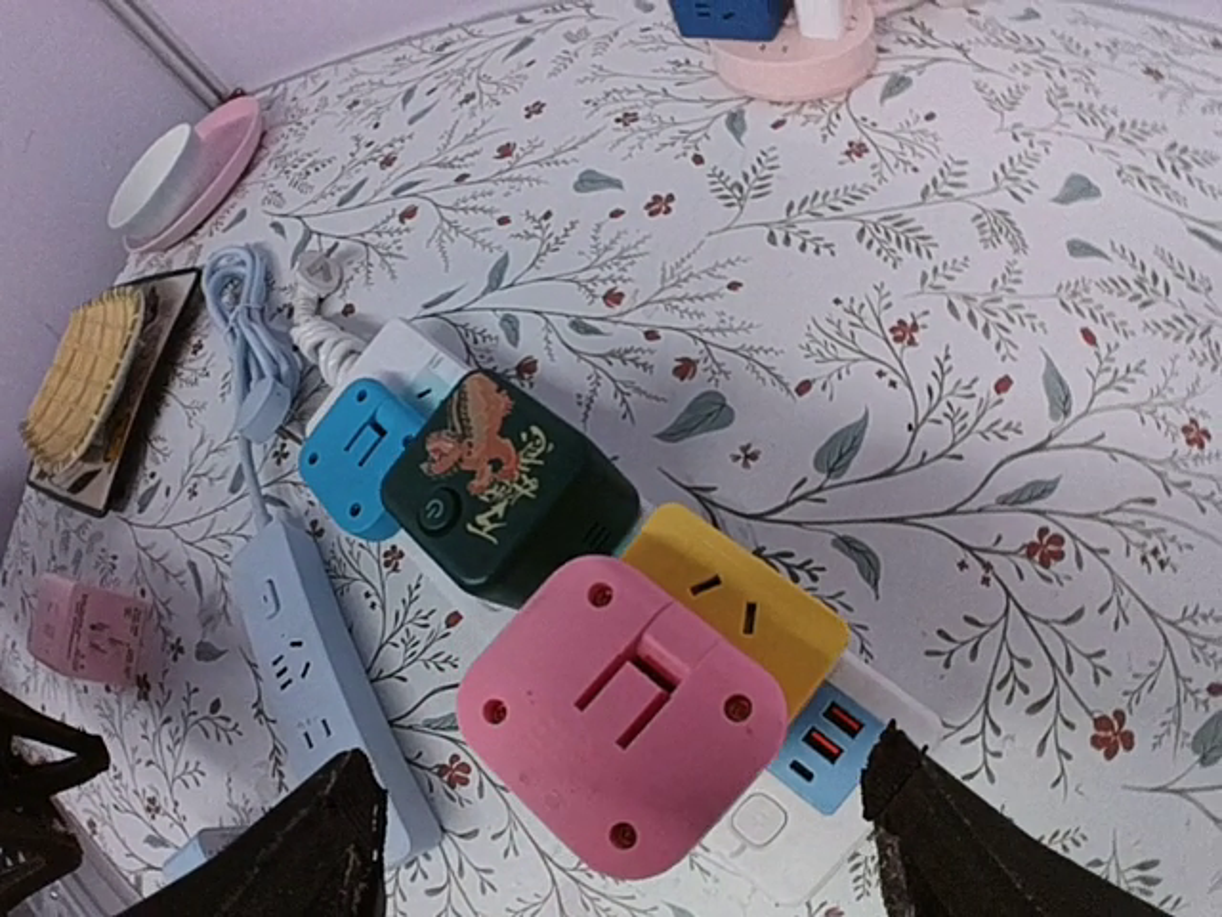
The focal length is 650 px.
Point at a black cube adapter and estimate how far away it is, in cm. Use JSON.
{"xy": [503, 491], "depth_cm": 18.2}
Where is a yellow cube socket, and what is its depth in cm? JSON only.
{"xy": [766, 616], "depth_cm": 15.3}
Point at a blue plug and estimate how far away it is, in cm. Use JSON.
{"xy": [367, 428], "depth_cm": 26.4}
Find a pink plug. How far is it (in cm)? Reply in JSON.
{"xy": [608, 705], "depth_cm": 13.2}
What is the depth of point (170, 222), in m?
0.468
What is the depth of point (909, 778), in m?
0.078
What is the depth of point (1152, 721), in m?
0.166
